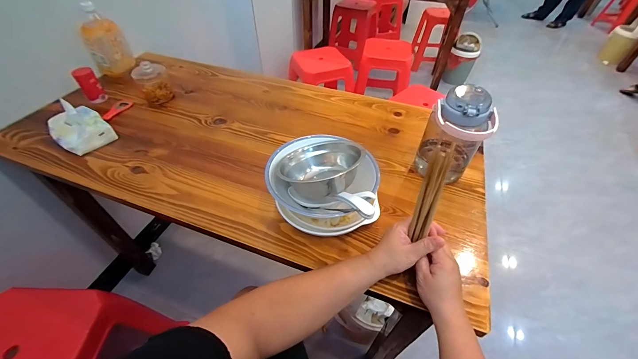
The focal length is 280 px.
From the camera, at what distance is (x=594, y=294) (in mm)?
1191

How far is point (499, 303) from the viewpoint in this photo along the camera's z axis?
3.863ft

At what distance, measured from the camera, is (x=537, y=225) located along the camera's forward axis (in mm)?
1443

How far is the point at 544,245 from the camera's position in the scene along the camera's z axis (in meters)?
1.365

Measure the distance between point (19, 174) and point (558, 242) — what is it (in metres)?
2.018

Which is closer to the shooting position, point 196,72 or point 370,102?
point 370,102

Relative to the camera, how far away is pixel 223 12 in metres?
1.487

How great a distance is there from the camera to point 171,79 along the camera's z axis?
0.827 metres

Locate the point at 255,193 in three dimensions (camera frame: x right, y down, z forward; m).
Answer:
(-0.133, 0.029, 0.586)

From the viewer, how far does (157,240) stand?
1.308 m

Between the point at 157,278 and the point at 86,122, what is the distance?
0.806m

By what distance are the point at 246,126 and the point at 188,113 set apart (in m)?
0.202

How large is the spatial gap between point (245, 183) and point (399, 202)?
333 millimetres

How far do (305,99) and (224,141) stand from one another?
27.5 centimetres

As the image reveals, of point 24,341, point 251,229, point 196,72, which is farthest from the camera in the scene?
point 196,72

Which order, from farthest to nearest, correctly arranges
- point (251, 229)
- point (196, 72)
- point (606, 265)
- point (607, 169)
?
1. point (607, 169)
2. point (606, 265)
3. point (196, 72)
4. point (251, 229)

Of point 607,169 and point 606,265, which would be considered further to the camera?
point 607,169

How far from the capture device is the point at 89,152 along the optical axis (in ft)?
2.134

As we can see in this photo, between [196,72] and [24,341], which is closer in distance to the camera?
[24,341]

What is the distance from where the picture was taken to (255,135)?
721 mm

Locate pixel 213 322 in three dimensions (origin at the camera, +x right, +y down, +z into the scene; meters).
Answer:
(-0.134, 0.182, 0.355)

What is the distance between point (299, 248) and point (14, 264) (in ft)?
3.100

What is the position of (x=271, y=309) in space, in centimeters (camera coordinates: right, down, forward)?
(-6.3, 17.2, 37.0)
